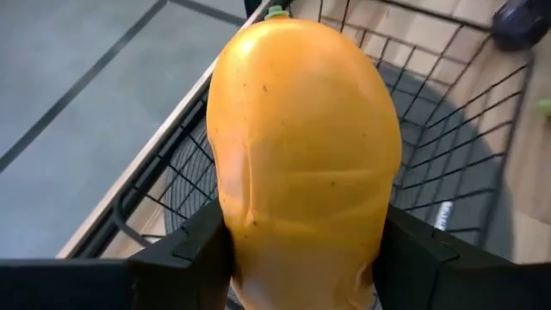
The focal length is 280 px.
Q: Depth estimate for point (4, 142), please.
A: 1.42 m
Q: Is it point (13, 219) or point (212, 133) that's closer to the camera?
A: point (212, 133)
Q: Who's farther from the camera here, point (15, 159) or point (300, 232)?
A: point (15, 159)
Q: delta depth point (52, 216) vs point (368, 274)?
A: 1.15 m
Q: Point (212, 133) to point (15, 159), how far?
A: 1.82 m
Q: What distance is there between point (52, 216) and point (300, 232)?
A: 1.56 m
